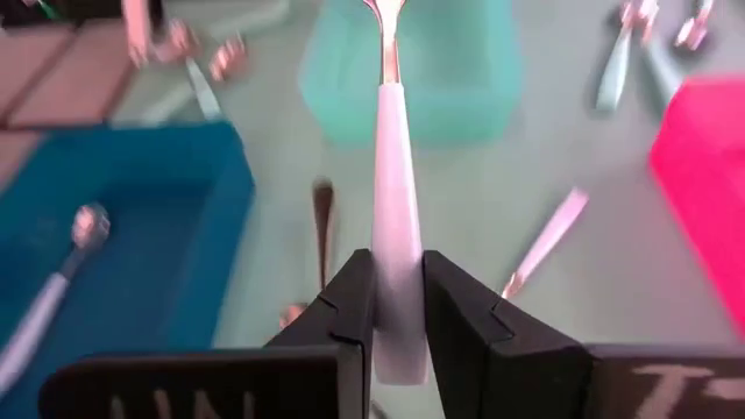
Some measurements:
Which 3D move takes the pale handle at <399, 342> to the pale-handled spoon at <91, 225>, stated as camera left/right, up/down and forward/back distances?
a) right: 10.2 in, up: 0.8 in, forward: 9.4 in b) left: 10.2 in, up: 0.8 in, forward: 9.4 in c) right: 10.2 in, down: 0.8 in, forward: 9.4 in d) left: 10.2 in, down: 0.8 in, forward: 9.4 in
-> b
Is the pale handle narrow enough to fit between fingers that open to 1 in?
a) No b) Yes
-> b
